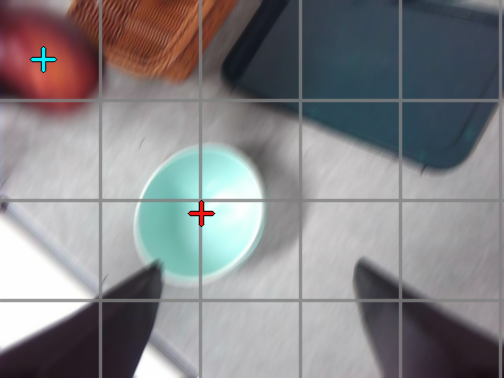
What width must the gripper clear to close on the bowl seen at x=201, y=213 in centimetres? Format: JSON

{"result_cm": 11}

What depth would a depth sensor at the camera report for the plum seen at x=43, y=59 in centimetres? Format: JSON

{"result_cm": 17}

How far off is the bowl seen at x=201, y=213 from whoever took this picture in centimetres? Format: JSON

{"result_cm": 34}

